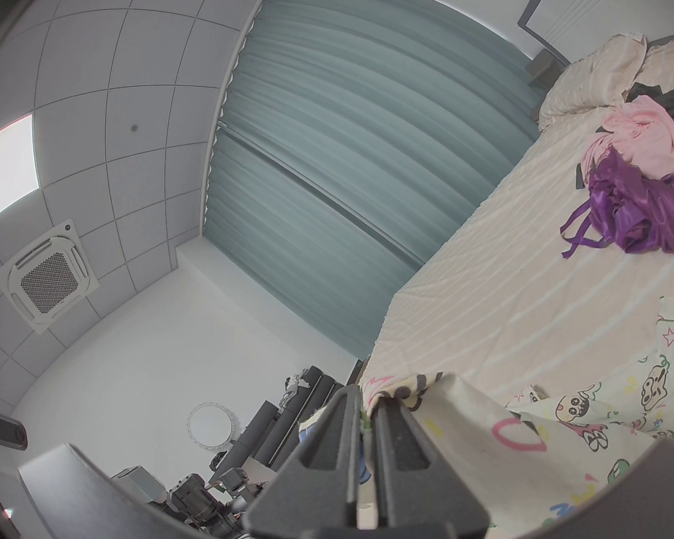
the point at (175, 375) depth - 199 centimetres.
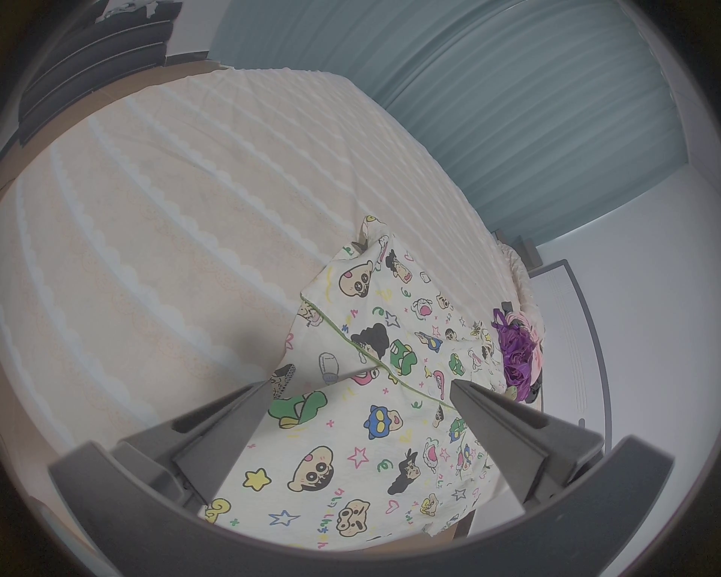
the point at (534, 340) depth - 64 centimetres.
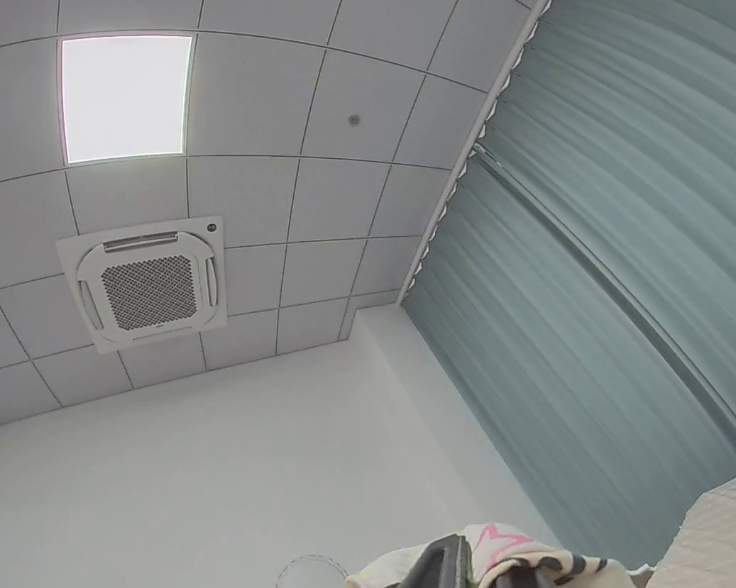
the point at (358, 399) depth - 313 centimetres.
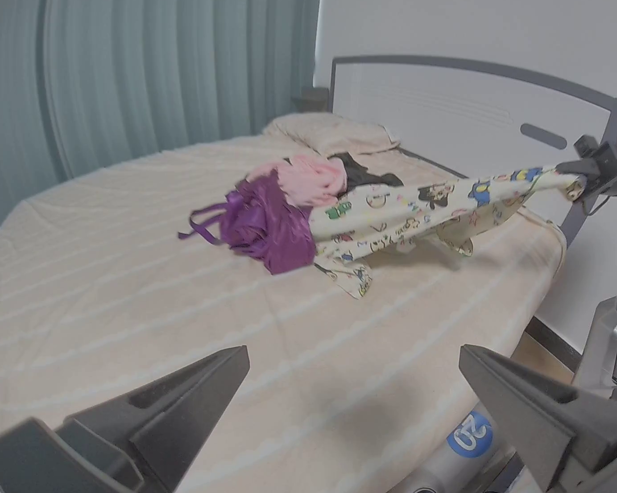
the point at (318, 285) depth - 39 centimetres.
